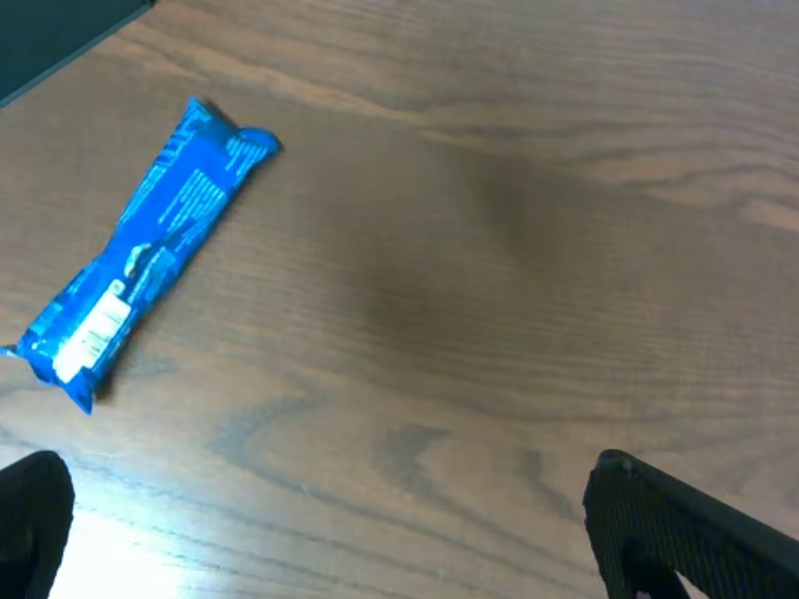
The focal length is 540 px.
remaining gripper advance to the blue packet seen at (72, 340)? About 16.2 centimeters, forward only.
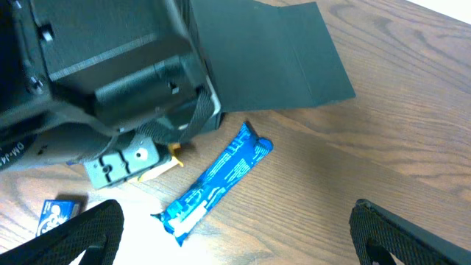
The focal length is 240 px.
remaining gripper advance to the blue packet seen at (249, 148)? About 21.2 centimeters, forward only.
